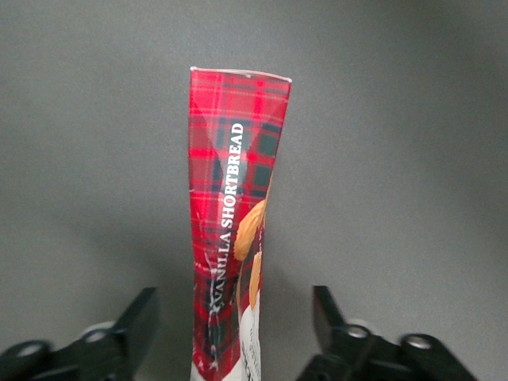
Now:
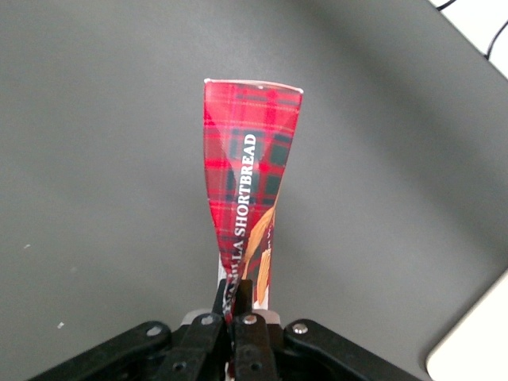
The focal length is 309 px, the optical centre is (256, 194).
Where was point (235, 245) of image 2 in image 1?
moved
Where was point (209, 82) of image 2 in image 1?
moved
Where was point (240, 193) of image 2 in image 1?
moved
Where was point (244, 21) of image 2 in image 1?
out of view
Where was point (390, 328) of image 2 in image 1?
out of view
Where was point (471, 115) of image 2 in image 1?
out of view
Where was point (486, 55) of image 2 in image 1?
out of view
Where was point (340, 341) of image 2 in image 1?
on the gripper
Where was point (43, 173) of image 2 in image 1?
out of view
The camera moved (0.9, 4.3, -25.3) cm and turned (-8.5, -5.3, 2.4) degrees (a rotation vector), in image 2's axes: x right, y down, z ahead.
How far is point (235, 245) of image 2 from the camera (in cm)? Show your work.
Same point in image 1: it moved, so can't triangulate
Estimated depth ≈ 12.6 cm
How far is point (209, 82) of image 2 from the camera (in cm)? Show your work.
Same point in image 1: it moved, so can't triangulate
Estimated depth ≈ 12.4 cm
